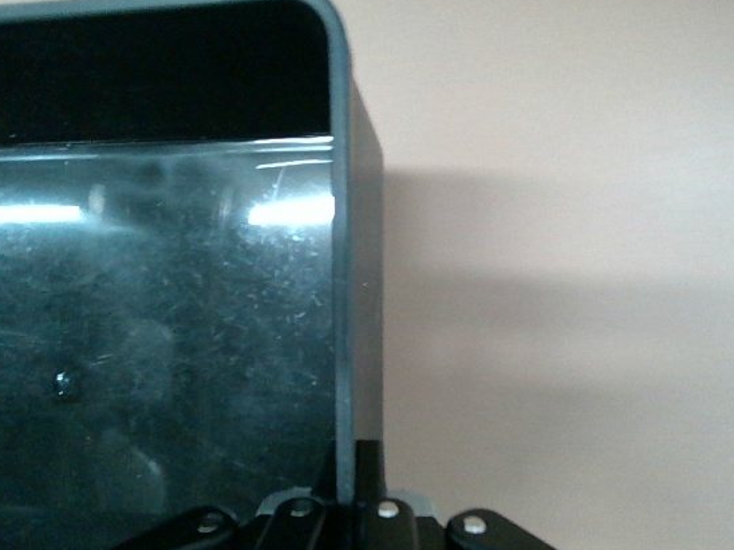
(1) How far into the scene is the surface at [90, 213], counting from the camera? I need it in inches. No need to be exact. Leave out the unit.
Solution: 9
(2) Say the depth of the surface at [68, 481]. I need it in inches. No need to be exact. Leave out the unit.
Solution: 10
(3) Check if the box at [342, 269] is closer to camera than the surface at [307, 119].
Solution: yes
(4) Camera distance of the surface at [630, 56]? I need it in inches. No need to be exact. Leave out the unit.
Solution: 11
